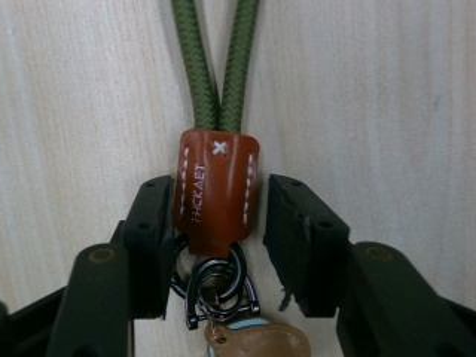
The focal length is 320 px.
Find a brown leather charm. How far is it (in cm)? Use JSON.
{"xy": [216, 173], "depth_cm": 8.3}
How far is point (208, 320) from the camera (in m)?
0.093
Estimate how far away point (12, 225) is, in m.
0.114
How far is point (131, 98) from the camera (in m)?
0.107
